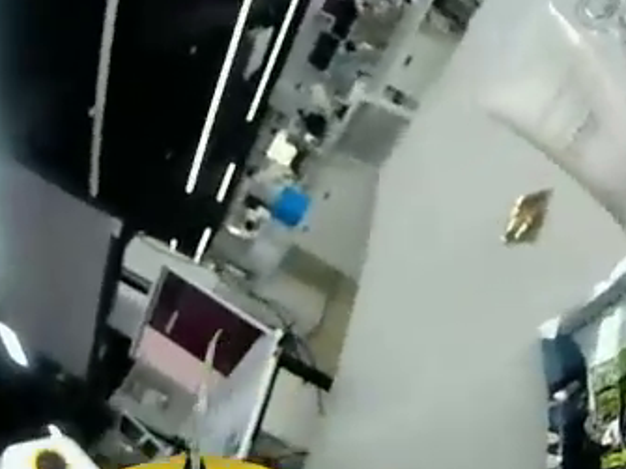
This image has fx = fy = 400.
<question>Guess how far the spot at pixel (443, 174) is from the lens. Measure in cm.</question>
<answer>71.2 cm</answer>
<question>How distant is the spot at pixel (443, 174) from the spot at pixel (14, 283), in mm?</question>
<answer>936 mm</answer>
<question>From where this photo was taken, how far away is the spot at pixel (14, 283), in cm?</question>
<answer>69.9 cm</answer>
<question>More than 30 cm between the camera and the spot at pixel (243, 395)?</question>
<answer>yes</answer>
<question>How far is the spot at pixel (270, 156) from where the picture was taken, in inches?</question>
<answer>195.0 in</answer>
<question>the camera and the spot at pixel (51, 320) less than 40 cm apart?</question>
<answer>no</answer>
